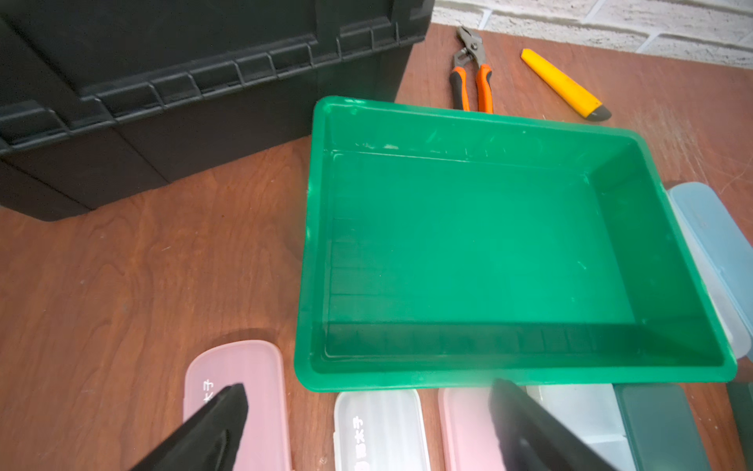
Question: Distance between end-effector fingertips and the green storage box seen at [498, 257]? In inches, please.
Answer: about 9.6 inches

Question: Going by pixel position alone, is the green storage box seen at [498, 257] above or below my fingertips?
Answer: above

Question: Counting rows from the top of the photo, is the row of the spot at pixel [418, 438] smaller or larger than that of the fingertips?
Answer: larger

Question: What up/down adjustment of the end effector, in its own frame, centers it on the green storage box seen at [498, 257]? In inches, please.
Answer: 2.2 inches down

